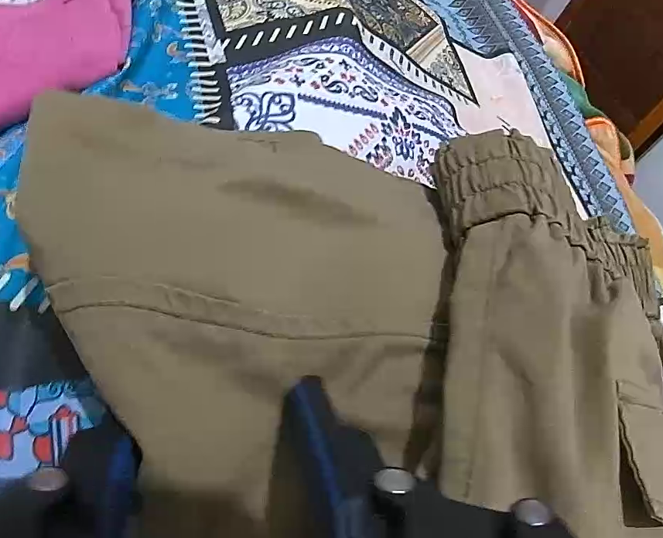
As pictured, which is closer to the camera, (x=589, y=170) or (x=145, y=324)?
(x=145, y=324)

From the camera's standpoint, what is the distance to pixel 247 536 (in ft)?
0.342

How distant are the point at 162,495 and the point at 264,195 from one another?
90 millimetres

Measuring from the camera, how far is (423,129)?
0.799 feet

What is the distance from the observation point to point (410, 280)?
0.489ft

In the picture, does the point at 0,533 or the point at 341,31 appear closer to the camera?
the point at 0,533

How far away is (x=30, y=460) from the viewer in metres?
0.099

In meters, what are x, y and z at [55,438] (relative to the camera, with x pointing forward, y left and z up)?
(0.104, 0.071, -0.046)

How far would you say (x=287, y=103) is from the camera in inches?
7.81

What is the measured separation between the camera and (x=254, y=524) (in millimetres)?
106

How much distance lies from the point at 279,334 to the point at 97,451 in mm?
57

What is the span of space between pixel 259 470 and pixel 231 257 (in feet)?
0.191

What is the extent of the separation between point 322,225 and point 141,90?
141mm

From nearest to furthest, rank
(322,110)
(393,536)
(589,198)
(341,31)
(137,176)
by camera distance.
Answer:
1. (393,536)
2. (137,176)
3. (322,110)
4. (341,31)
5. (589,198)

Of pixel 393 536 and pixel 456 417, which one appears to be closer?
pixel 393 536

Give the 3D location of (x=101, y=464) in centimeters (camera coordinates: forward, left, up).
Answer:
(8.1, 4.4, -4.0)

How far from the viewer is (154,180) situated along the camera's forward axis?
133 millimetres

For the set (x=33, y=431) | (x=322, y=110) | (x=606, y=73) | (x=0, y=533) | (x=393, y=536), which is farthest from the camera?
(x=606, y=73)

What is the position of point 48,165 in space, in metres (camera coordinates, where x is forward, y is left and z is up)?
(0.121, 0.083, 0.032)

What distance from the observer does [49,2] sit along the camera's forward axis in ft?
0.850

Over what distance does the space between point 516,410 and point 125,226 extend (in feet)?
0.409

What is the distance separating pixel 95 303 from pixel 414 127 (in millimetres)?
184

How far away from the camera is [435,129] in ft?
0.826
